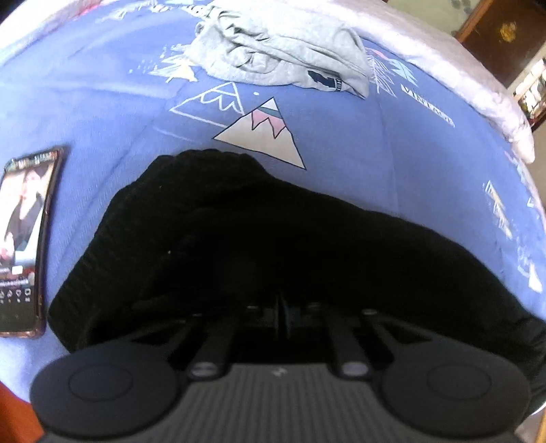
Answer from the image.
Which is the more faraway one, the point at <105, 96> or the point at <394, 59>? the point at <394, 59>
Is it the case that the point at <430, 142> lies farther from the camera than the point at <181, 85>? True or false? true
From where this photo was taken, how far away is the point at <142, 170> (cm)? 17.6 cm
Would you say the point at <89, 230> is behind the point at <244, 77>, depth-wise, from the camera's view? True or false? false
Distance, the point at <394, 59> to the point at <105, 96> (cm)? 69.3 cm
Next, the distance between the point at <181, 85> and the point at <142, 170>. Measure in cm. 13.1 cm
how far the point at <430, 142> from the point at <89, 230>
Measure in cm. 46.1 cm
